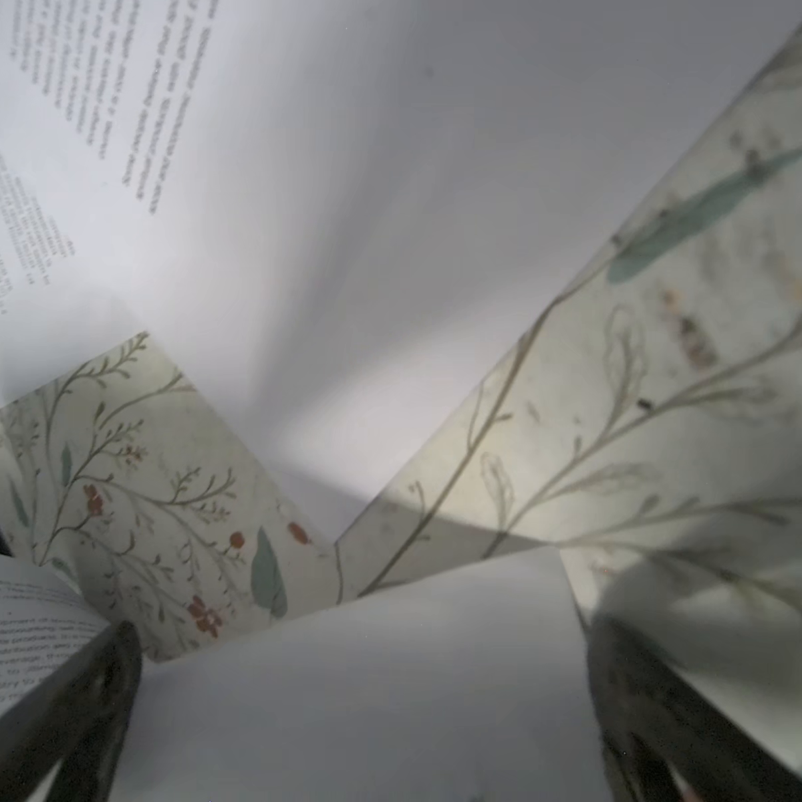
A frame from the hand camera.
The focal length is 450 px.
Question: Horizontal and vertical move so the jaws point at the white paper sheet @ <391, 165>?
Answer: 0.7 centimeters right / 8.5 centimeters up.

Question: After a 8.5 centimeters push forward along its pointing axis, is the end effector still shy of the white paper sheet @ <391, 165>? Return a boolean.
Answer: False

